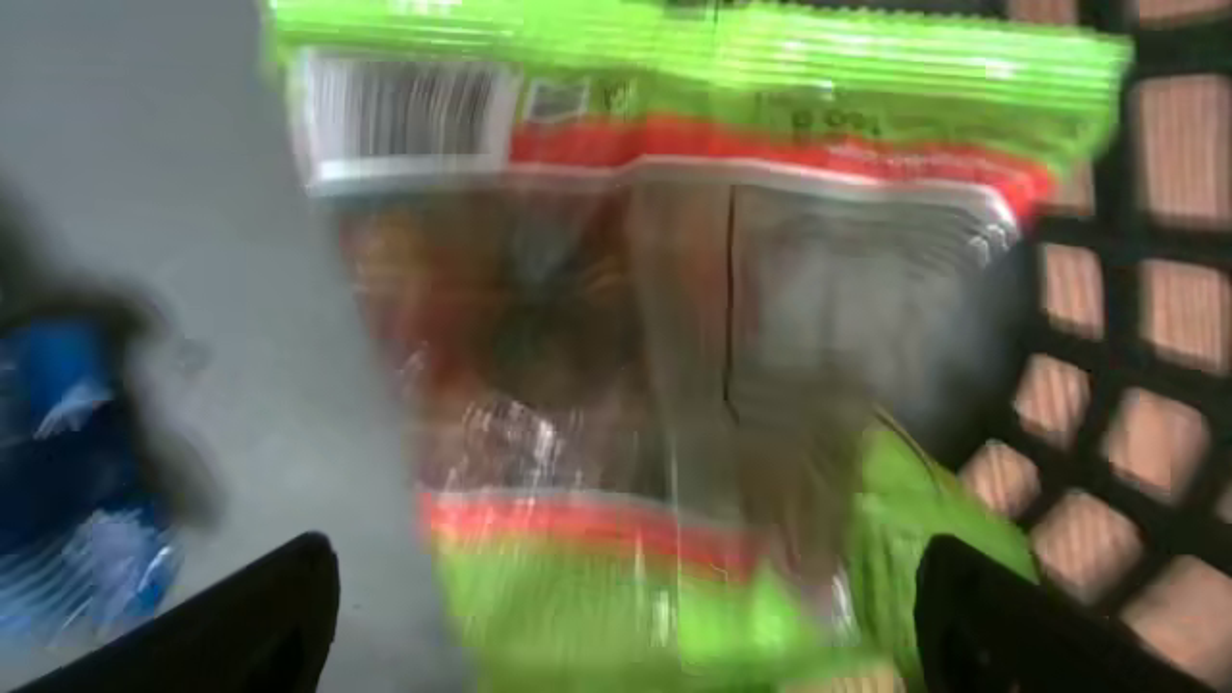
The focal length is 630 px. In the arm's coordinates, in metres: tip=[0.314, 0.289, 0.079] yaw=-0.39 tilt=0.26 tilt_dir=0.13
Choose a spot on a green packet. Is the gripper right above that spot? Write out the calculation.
Green packet: pixel (674, 208)
Spot straight below the gripper: (566, 433)
Gap right in the image ≈ 0.023 m
Gap up in the image ≈ 0.049 m
Image right, in the arm's axes = (cos(yaw), sin(yaw)) = (cos(-0.39), sin(-0.39)) = (0.925, -0.380)
Image up, in the arm's axes = (-sin(yaw), cos(yaw)) = (0.380, 0.925)
Move = gap right * image right + gap up * image up = 0.023 * (0.925, -0.380) + 0.049 * (0.380, 0.925) = (0.040, 0.037) m
Goal = tip + move = (0.314, 0.289) + (0.040, 0.037) = (0.354, 0.326) m
Distance to move = sqrt(0.040^2 + 0.037^2) = 0.054 m
Lined up (within 0.02 m)? 0.054 >= 0.02, so no
